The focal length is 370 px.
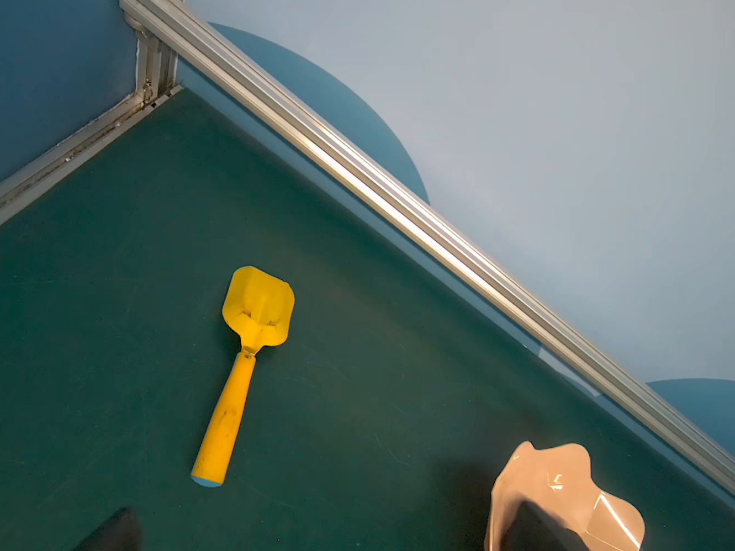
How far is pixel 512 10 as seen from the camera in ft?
1.11

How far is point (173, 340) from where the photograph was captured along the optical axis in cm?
30.4

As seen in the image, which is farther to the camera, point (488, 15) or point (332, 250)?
point (332, 250)

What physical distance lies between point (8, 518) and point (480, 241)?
0.50m

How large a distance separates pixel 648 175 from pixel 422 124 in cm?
22.5

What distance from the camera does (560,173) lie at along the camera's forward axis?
41.7cm

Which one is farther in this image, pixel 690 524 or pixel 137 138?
pixel 690 524

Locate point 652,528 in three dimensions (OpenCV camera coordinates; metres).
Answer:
(0.379, 0.319, 0.533)

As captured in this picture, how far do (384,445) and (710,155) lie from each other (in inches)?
15.42

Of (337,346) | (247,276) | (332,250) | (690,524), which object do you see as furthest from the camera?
(690,524)

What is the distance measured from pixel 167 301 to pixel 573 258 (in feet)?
1.50

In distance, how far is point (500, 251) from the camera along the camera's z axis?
0.49 m

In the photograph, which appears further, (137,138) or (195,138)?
(195,138)

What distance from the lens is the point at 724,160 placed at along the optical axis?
14.68 inches

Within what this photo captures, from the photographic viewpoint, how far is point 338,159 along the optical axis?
0.42 metres

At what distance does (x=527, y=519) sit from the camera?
90 millimetres

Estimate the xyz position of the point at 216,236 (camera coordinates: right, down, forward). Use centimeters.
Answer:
(-15.7, -3.7, 36.8)

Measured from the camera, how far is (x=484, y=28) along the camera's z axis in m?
0.35

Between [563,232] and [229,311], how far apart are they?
383 mm

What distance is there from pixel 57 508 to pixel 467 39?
0.48m

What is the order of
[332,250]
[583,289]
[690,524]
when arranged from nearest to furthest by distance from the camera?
1. [332,250]
2. [583,289]
3. [690,524]

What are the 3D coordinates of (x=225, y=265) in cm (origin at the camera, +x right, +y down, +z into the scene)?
(-14.4, -0.9, 36.0)

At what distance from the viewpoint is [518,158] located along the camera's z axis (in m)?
0.42
